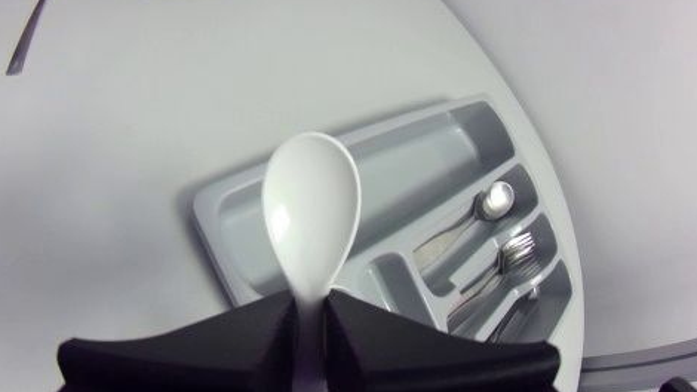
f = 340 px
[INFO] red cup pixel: no red cup visible
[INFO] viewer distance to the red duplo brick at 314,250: can't see any red duplo brick
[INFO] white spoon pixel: 315,224
